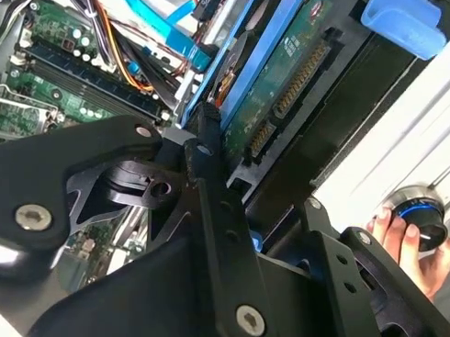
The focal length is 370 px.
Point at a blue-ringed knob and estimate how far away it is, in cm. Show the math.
Position in the image: (417, 212)
Opposite edges: (401, 187), (442, 244)
Apparent size = sqrt((442 - 401)**2 + (244 - 187)**2) = 70 px
Actual size ~ 7.7 cm
Distance = focal length * actual size / apparent size = 370 * 7.7 / 70 = 40.7 cm
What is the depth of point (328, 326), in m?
0.074
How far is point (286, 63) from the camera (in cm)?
11.2
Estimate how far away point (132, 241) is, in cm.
47.7
